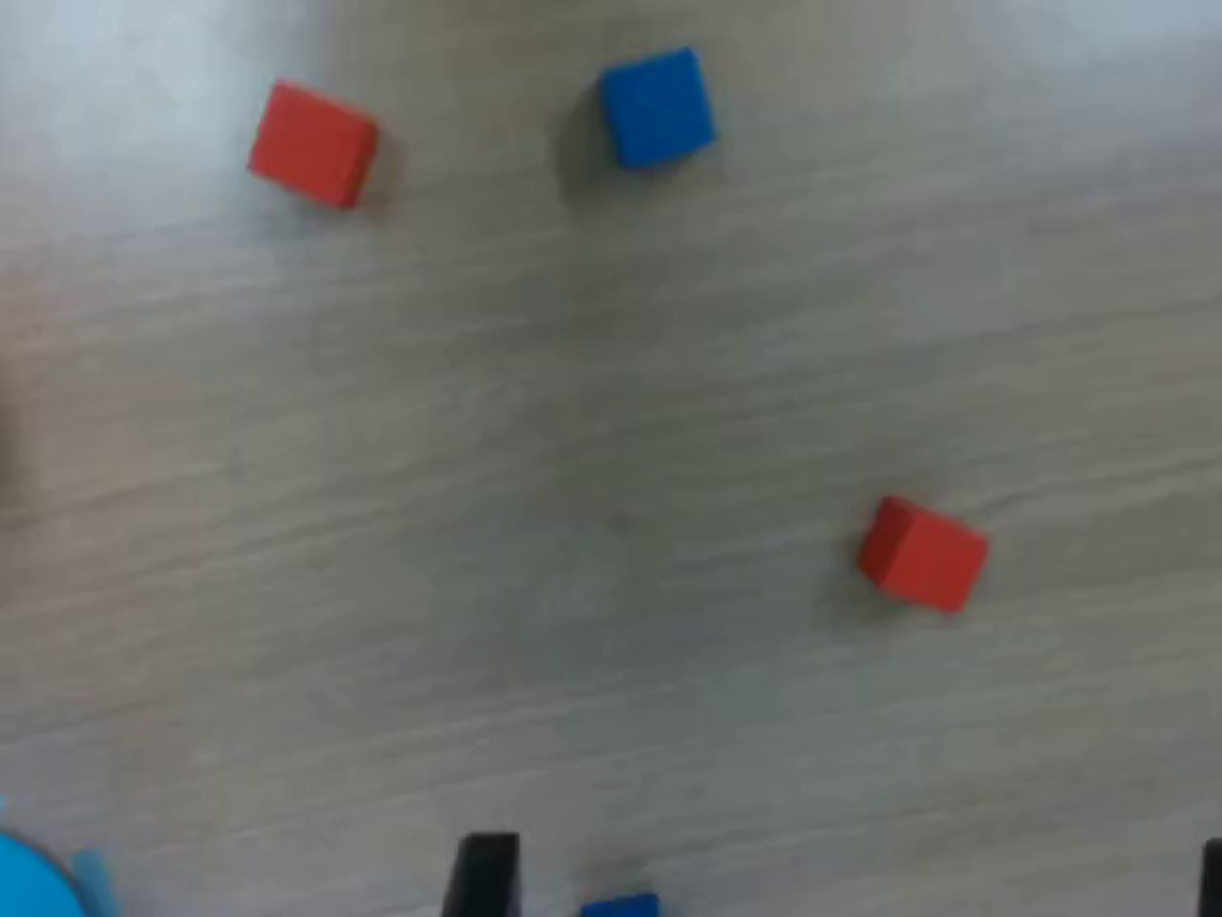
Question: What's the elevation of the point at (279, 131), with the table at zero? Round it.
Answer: Relative to the table, the height of the point at (279, 131) is 3 cm.

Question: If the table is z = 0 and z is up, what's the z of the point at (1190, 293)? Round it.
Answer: Relative to the table, the height of the point at (1190, 293) is 0 cm.

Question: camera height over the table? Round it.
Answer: The camera is 35 cm above the table.

